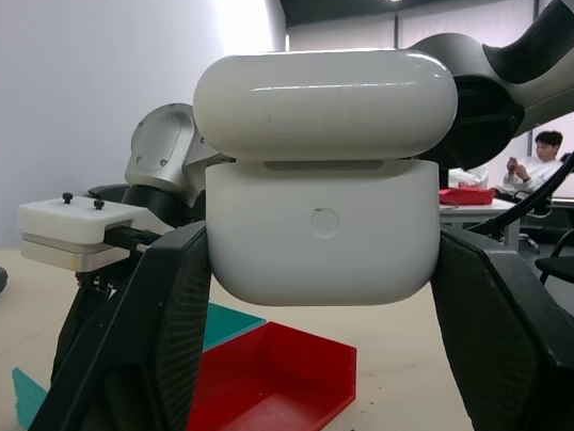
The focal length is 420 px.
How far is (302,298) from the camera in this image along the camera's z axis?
3.55 inches

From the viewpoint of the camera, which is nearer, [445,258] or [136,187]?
[445,258]

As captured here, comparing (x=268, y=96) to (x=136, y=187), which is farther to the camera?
(x=136, y=187)

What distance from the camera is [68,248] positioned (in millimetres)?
186

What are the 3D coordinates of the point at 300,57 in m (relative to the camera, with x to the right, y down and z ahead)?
(0.002, -0.031, 0.079)

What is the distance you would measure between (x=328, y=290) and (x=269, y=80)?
0.045m

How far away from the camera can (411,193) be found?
8.7 cm

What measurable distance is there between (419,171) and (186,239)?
0.051m

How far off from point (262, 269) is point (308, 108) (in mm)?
35

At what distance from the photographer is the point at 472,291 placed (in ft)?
0.253

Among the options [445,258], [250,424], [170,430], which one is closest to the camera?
[170,430]

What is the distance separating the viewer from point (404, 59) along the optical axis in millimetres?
78

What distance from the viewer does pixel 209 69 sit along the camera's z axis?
0.081 m

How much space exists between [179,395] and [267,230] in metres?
0.036

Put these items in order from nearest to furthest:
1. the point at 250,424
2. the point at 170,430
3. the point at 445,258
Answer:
the point at 170,430
the point at 445,258
the point at 250,424

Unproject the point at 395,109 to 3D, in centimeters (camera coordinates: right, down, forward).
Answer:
(2.0, -2.0, 7.6)

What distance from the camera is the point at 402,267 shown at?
0.086 metres

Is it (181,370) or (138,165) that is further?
(138,165)

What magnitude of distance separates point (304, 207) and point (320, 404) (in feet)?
0.740

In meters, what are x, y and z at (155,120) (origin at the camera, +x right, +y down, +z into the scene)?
(-0.090, -0.065, 0.279)

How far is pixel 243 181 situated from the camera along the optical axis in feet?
0.292

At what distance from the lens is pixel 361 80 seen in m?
0.076

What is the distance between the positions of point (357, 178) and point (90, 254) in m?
0.149
